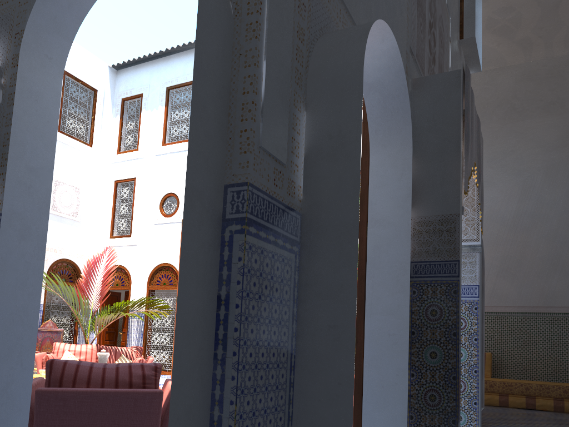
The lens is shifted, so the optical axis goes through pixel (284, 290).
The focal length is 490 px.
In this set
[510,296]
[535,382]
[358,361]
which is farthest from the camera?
[510,296]

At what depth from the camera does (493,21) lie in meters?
6.61

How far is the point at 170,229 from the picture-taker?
24.1ft

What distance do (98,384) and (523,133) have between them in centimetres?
734

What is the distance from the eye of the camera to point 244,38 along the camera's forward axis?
1243mm

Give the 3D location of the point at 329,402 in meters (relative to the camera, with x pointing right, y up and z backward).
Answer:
(0.12, -0.31, -1.35)

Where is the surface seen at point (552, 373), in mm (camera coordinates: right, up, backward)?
(3772, -1176, -6862)

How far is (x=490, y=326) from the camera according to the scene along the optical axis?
729cm

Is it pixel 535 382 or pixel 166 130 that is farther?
pixel 166 130

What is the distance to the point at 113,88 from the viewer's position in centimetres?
820

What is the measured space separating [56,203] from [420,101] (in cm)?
603

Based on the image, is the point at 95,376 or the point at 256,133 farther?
the point at 95,376

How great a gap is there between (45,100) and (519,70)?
26.1 feet

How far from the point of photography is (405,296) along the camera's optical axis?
193cm

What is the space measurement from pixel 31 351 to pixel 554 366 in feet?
23.4

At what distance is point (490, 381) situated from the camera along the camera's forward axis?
21.6ft

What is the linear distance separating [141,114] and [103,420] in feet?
21.9

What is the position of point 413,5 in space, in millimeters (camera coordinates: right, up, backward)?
(756, 1672, -2860)

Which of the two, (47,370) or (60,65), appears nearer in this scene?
(60,65)

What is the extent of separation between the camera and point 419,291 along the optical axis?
2.72m

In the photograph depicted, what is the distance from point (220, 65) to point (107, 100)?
310 inches

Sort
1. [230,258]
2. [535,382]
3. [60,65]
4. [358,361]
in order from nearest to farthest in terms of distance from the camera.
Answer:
[230,258] < [60,65] < [358,361] < [535,382]

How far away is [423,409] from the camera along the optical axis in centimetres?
264
